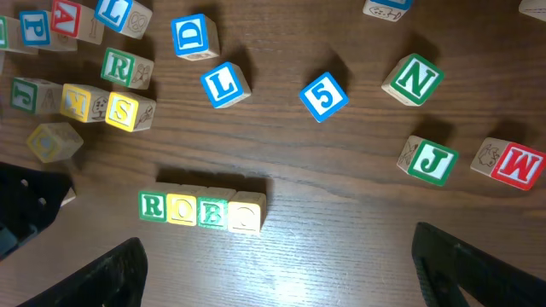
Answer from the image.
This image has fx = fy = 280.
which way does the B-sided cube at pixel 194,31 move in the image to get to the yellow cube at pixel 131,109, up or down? down
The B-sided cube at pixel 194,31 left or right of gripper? left
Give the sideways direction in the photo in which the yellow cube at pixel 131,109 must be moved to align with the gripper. right
